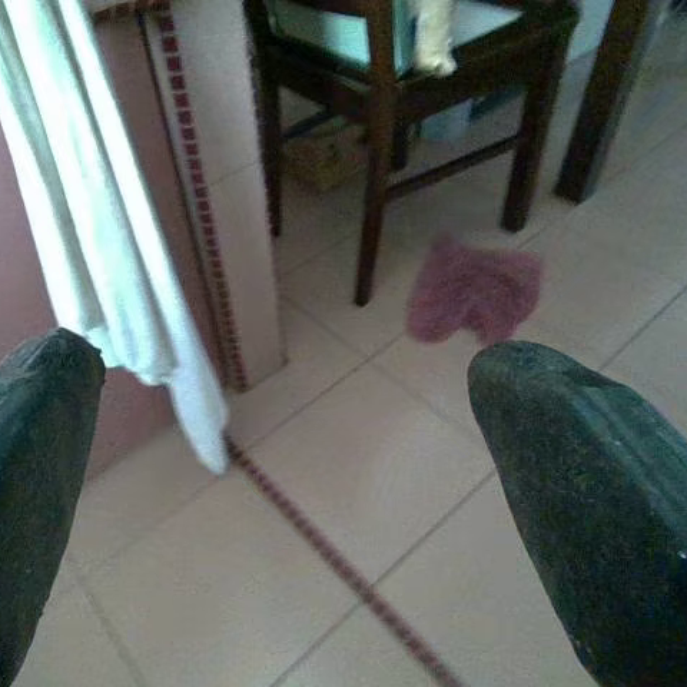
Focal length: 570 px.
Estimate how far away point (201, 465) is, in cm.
101.3
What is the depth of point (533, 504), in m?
0.08
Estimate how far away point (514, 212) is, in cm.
123.4
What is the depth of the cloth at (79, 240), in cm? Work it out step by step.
Real size: about 12.2 cm
Edges: (38, 255), (154, 214)
Size in pixels = sqrt((154 - 38)^2 + (255 - 214)^2) = 123 px
Depth = focal length * real size / size in pixels = 570 * 12.2 / 123 = 56.5 cm
